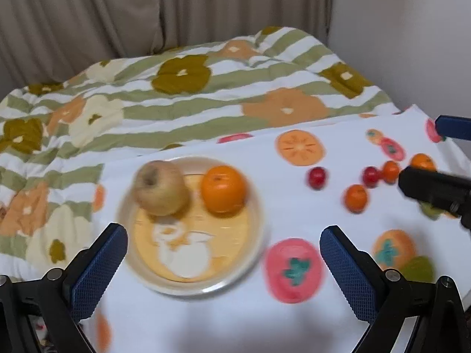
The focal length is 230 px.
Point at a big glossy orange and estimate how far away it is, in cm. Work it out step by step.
Pixel: (223, 189)
Endpoints: (200, 191), (248, 191)
Span in pixels = 248 − 200 = 48 px
True span ≈ 6.0 cm
Distance from the camera = focal length × true span / span in pixels = 230 × 6.0 / 48 = 28.8 cm
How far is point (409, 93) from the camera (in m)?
0.750
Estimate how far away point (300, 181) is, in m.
0.329
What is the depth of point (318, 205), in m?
0.299
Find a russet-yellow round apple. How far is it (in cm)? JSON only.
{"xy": [161, 187], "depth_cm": 26.2}
